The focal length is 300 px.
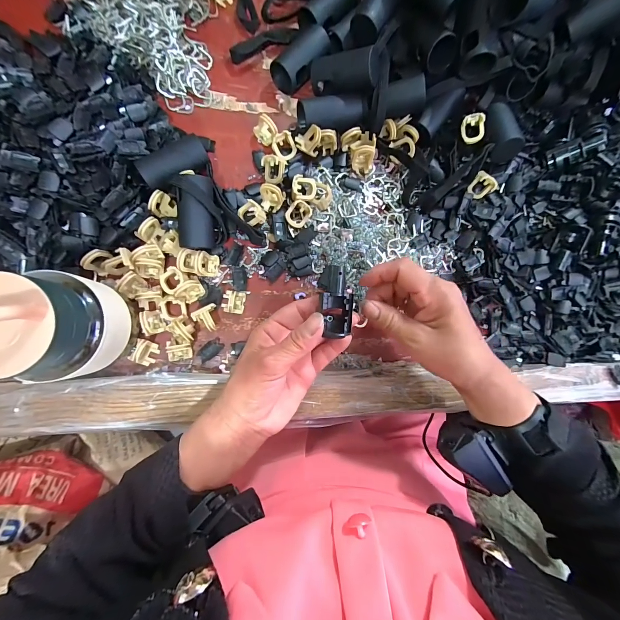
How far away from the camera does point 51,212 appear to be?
24.6 cm

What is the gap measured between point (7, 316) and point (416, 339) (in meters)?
0.248

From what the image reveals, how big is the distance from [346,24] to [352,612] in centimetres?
45.2

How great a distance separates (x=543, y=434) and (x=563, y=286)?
0.600 ft

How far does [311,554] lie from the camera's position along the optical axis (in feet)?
0.518

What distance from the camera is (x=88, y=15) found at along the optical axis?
274 millimetres

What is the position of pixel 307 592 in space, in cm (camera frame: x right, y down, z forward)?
(-0.1, 13.5, 14.3)

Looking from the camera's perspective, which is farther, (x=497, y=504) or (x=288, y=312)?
(x=497, y=504)

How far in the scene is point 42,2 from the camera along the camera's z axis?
277 mm

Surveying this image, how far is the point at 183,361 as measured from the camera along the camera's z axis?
0.281 m

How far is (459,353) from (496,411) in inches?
2.43

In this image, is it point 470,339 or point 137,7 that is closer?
point 470,339

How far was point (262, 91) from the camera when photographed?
0.308 m

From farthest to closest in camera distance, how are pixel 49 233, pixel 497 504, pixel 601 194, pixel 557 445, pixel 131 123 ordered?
pixel 497 504 > pixel 601 194 > pixel 131 123 > pixel 49 233 > pixel 557 445

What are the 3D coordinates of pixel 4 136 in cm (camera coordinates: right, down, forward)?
(-24.4, -13.9, 23.7)

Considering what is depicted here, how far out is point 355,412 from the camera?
291 millimetres

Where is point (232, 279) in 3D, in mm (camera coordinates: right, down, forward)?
(-76, -29, 290)

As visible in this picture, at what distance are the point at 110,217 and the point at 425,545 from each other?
0.331 m

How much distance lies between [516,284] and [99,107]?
0.436 m

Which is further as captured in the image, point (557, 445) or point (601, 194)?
point (601, 194)

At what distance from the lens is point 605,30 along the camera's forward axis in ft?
0.918

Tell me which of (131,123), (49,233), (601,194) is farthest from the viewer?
(601,194)

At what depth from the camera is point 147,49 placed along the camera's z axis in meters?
0.281
